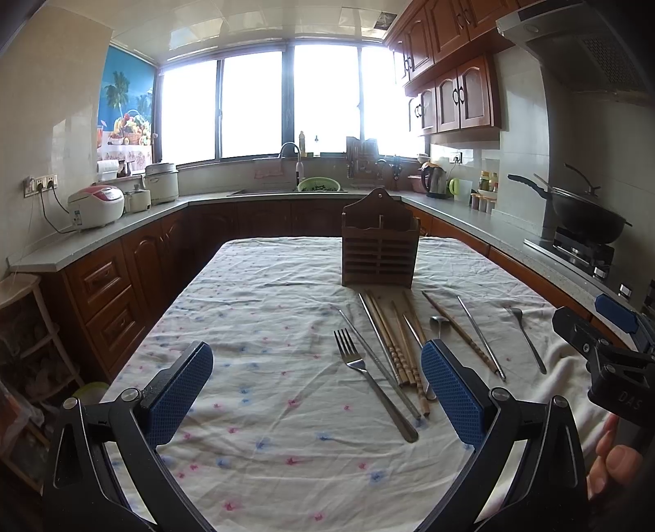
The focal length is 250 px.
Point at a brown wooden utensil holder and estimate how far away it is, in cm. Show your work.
Pixel: (381, 250)
Edges: (378, 284), (381, 187)
Size in the image = sqrt((381 - 378)^2 + (284 - 187)^2) = 97 px
True size: about 19.5 cm
Distance = focal length * true size / size in the image = 250 * 19.5 / 97 = 50.3 cm
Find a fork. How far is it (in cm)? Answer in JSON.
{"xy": [369, 377], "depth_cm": 26.9}
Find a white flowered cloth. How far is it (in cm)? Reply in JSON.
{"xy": [254, 295], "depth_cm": 45.1}
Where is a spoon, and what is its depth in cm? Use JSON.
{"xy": [439, 321], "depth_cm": 35.5}
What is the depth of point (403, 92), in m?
1.655
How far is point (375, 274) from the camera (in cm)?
47.9
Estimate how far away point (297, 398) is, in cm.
24.3
